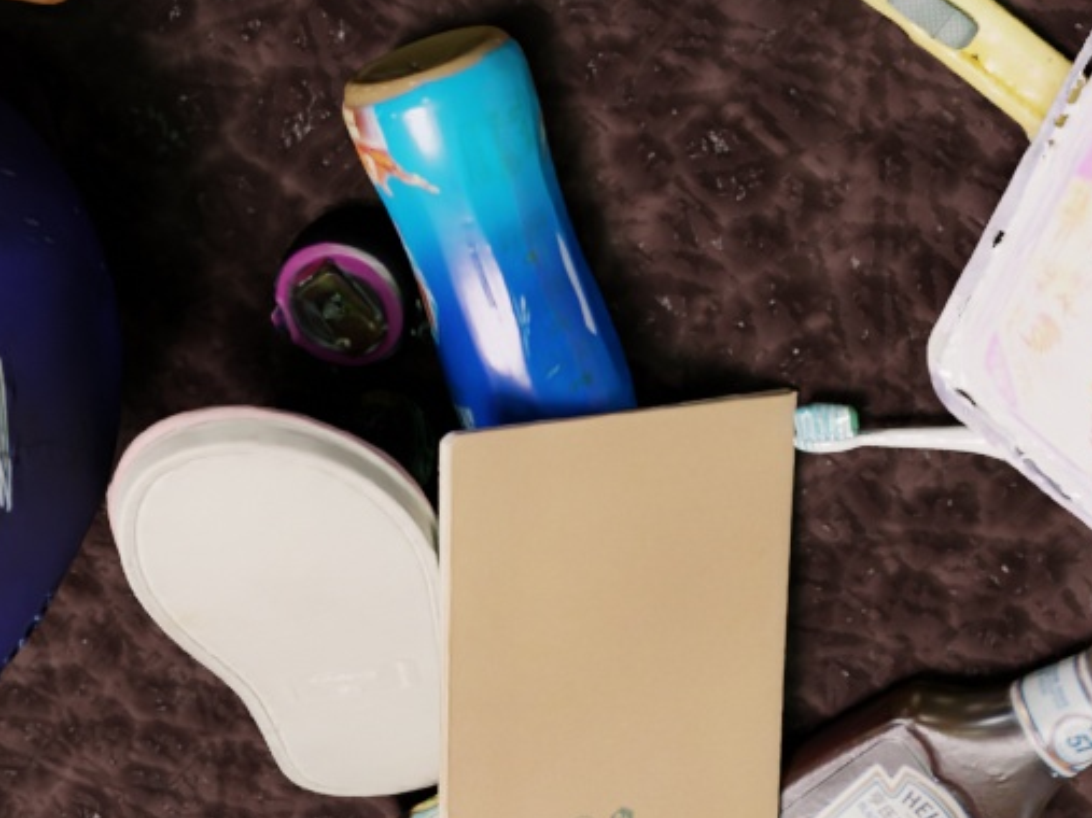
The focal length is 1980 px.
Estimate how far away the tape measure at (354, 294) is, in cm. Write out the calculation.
Endpoints: (345, 201), (344, 367)
Physical span ≈ 6.1 cm
Apparent span = √((345 - 344)² + (367 - 201)²) = 166 px
Distance from the camera = focal length · physical span / apparent span = 1980 · 6.1 / 166 = 72.8 cm
